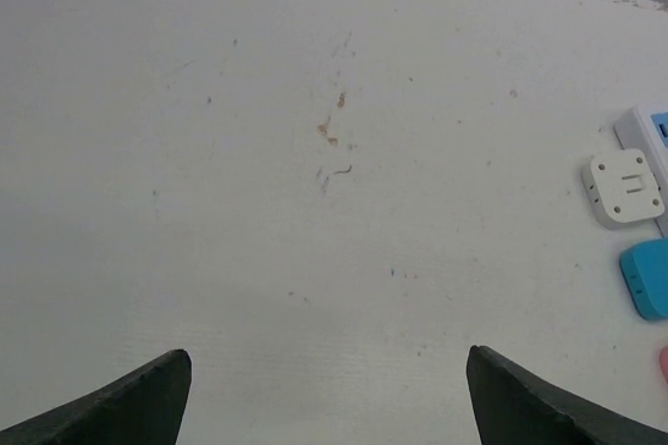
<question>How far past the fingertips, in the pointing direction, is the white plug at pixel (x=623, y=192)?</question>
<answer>240mm</answer>
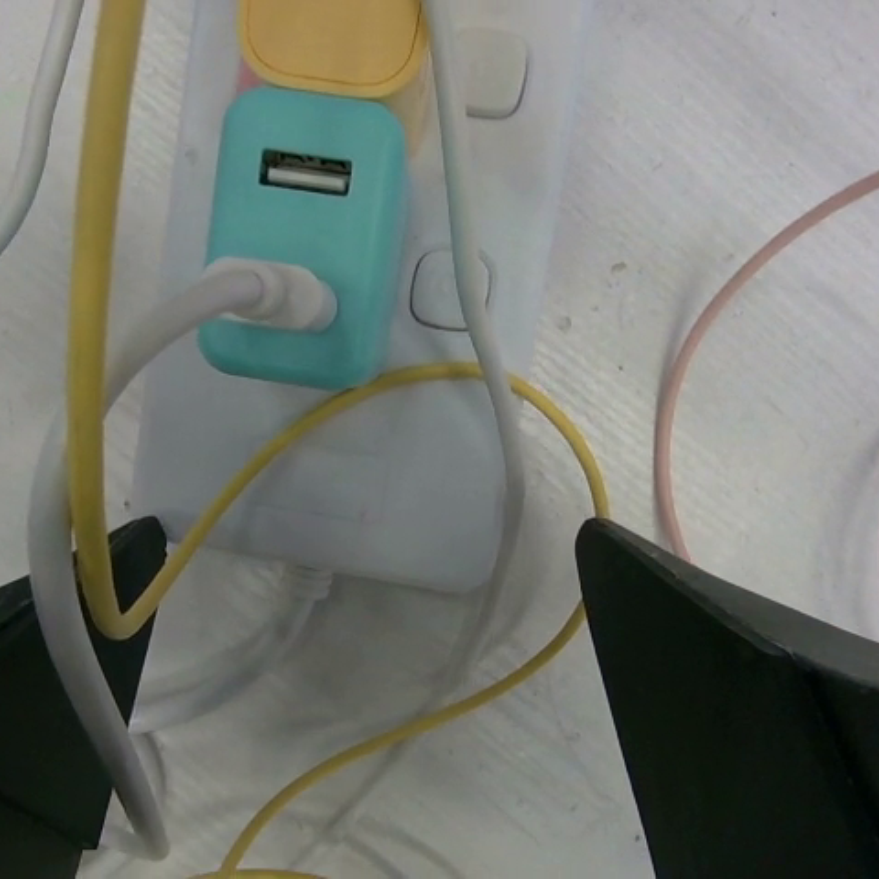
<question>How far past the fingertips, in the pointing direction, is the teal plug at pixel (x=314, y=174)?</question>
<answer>27mm</answer>
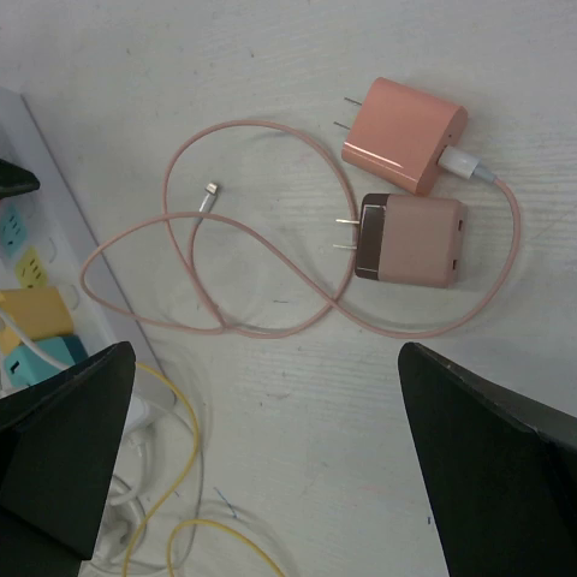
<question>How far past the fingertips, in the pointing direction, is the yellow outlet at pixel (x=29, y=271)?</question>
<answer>164mm</answer>
